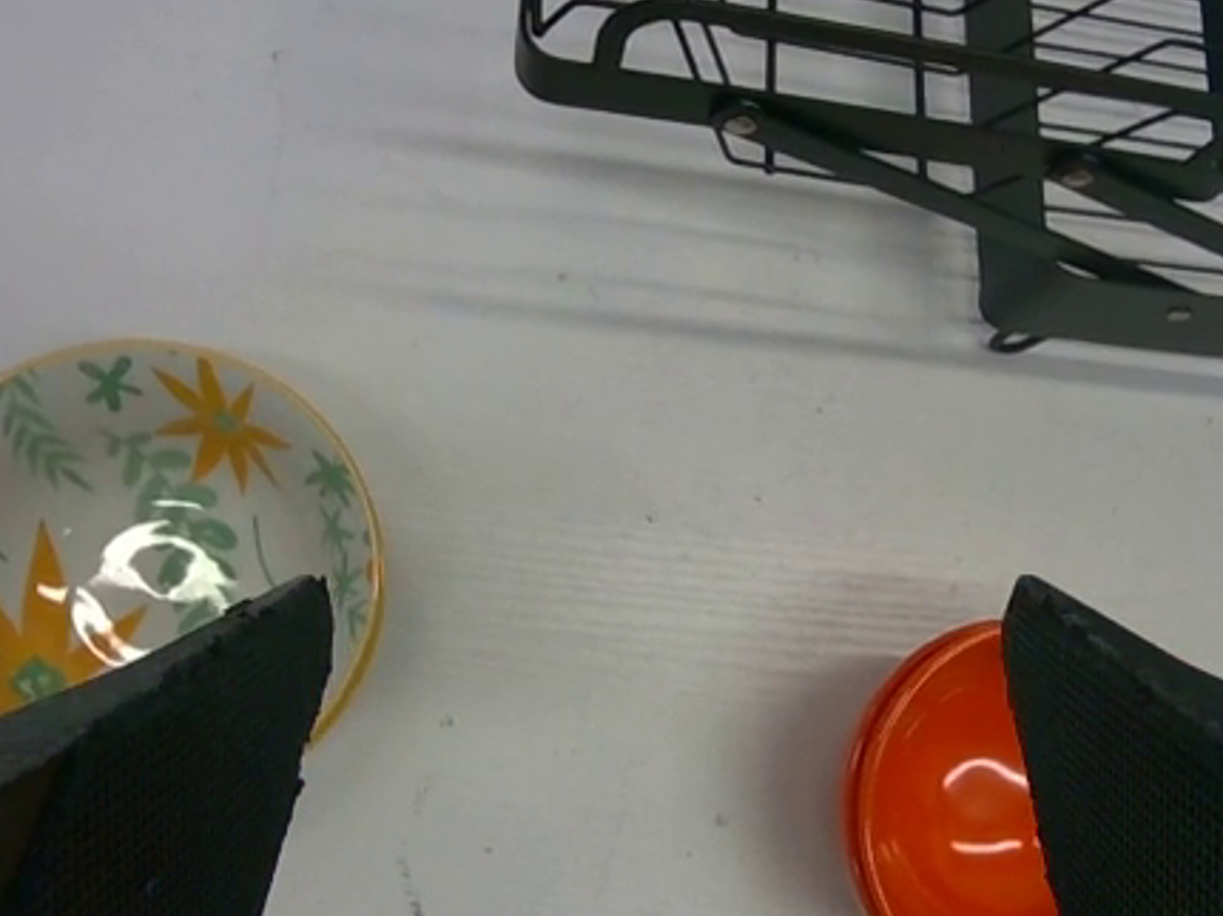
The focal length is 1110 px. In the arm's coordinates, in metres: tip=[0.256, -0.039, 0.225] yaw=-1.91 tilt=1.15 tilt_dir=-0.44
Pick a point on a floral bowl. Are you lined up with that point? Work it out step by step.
Floral bowl: pixel (112, 490)
Going straight down, the gripper lands at: (524, 744)
Error right in the picture ~ -0.122 m
Error up in the picture ~ 0.066 m
Picture right, in the arm's axes = (cos(yaw), sin(yaw)) = (cos(-1.91), sin(-1.91)) = (-0.333, -0.943)
Picture up, in the arm's axes = (-sin(yaw), cos(yaw)) = (0.943, -0.333)
Move = error right * picture right + error up * picture up = -0.122 * (-0.333, -0.943) + 0.066 * (0.943, -0.333) = (0.103, 0.093) m
Target = tip + move = (0.256, -0.039) + (0.103, 0.093) = (0.359, 0.054) m
Length of the move = sqrt(0.103**2 + 0.093**2) = 0.139 m
Lined up (within 0.02 m)? 0.139 >= 0.02, so no
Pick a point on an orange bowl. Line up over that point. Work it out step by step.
Orange bowl: pixel (945, 860)
Going straight down, the gripper lands at: (524, 744)
Error right in the picture ~ 0.126 m
Error up in the picture ~ -0.034 m
Picture right, in the arm's axes = (cos(yaw), sin(yaw)) = (cos(-1.91), sin(-1.91)) = (-0.333, -0.943)
Picture up, in the arm's axes = (-sin(yaw), cos(yaw)) = (0.943, -0.333)
Move = error right * picture right + error up * picture up = 0.126 * (-0.333, -0.943) + (-0.034) * (0.943, -0.333) = (-0.074, -0.107) m
Target = tip + move = (0.256, -0.039) + (-0.074, -0.107) = (0.182, -0.146) m
Length of the move = sqrt((-0.074)**2 + (-0.107)**2) = 0.130 m
Lined up already (within 0.02 m)? 0.130 >= 0.02, so no
